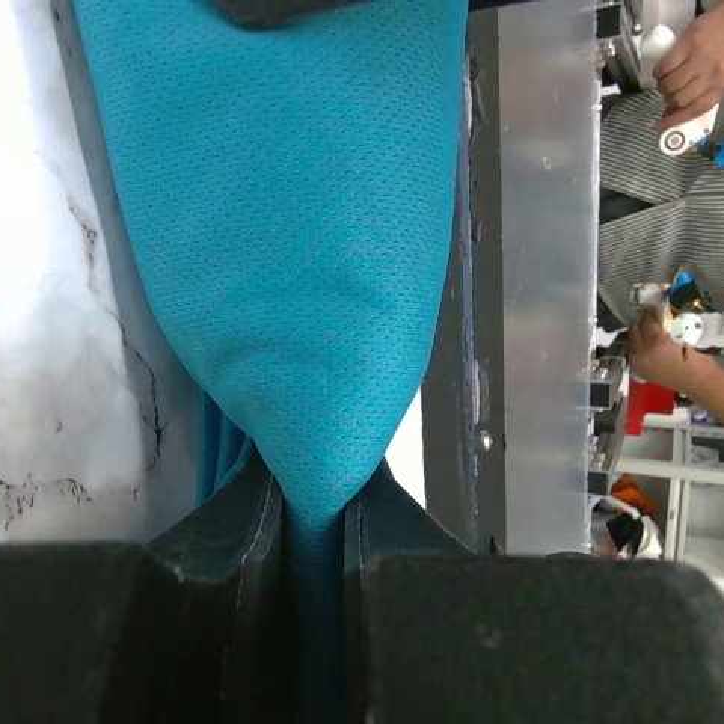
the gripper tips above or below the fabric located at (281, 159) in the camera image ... below
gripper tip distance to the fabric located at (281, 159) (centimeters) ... 7.5
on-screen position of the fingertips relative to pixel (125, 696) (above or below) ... above
